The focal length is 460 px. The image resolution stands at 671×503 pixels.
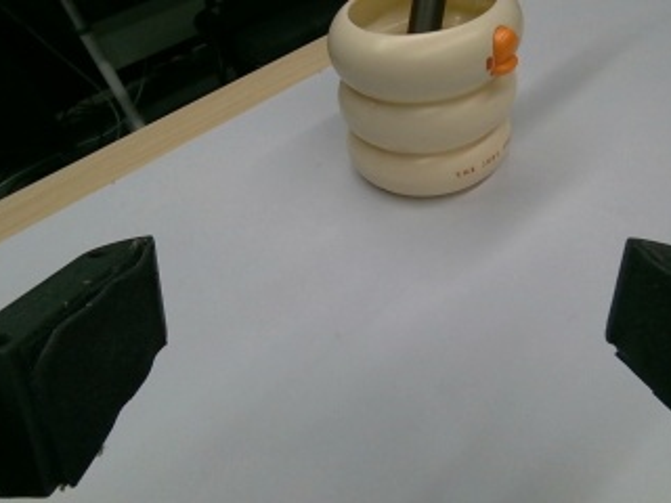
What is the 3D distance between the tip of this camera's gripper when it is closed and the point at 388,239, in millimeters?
150

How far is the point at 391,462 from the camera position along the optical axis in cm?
18.1

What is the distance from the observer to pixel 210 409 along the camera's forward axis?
0.693ft

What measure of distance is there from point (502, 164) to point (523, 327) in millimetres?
119

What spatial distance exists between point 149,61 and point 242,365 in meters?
1.974

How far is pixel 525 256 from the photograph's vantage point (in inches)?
9.23

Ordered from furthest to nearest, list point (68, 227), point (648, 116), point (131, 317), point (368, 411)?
1. point (68, 227)
2. point (648, 116)
3. point (368, 411)
4. point (131, 317)

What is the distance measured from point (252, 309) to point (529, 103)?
9.52 inches

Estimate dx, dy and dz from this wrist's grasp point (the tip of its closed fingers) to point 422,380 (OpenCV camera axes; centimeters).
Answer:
(2.4, 5.5, 9.0)

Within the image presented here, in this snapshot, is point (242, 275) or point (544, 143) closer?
point (242, 275)

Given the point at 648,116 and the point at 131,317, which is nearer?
the point at 131,317

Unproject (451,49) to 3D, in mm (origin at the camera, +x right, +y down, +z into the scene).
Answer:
(54, -94, 208)

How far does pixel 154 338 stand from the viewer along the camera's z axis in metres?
0.089

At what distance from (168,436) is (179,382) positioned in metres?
0.026

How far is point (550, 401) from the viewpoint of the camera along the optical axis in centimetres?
18.5

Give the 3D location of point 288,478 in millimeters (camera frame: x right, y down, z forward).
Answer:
(-19, 92, 184)

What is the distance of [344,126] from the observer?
1.130ft

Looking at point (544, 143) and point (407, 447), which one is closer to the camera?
point (407, 447)

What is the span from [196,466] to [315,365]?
0.215ft

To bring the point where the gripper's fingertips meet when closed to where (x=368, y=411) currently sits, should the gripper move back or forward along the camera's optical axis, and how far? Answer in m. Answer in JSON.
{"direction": "forward", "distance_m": 0.085}

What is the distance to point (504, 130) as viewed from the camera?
0.262 m

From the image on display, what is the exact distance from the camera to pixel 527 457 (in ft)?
0.566

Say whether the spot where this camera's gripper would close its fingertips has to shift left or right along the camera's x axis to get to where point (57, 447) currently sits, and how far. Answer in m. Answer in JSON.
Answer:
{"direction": "left", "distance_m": 0.053}

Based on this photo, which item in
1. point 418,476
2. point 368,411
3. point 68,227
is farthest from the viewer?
point 68,227

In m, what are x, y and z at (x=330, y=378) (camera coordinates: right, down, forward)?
(-0.002, 0.058, 0.210)

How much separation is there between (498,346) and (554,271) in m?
0.054

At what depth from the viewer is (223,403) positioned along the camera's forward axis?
212 millimetres
